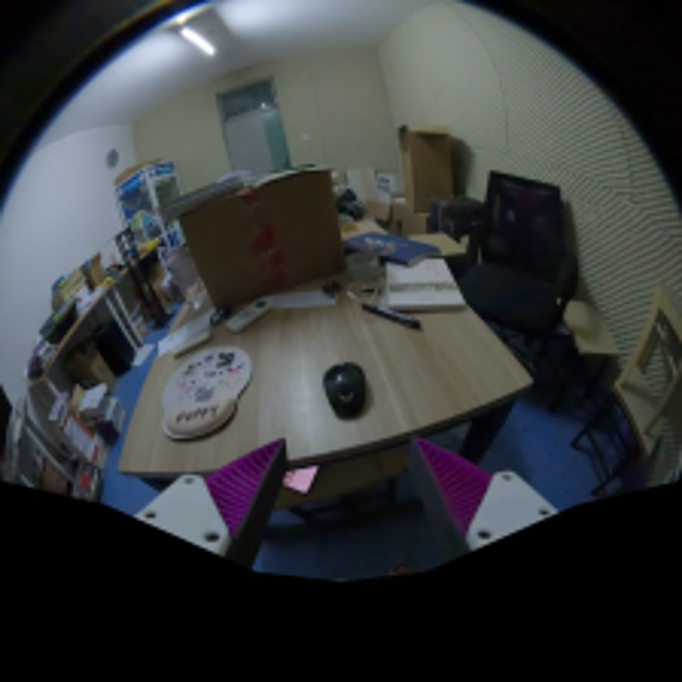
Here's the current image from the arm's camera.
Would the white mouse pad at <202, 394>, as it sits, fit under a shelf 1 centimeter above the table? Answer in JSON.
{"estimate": false}

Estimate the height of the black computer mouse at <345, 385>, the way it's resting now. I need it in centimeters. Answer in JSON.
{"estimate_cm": 3.9}

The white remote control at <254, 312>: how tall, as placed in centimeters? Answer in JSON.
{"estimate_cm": 1.6}

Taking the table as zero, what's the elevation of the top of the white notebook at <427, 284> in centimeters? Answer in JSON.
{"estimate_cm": 1.6}

